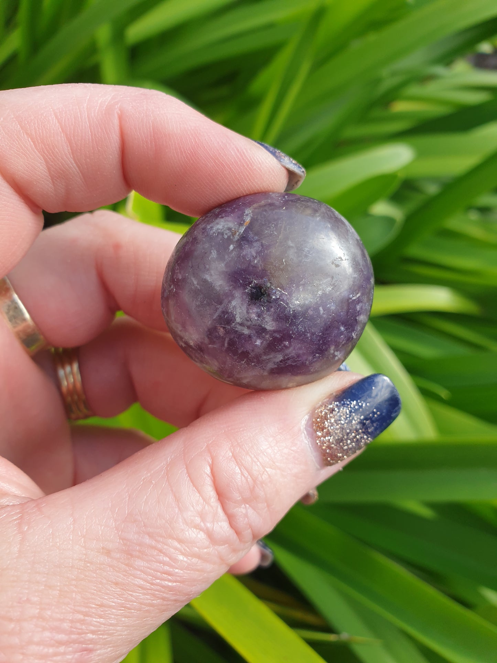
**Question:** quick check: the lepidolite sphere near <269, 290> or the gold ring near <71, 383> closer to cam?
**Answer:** lepidolite sphere

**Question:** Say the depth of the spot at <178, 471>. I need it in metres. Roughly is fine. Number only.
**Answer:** 0.11

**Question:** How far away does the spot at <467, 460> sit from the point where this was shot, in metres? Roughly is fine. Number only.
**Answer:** 0.13

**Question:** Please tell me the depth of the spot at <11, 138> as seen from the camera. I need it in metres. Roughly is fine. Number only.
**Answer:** 0.12

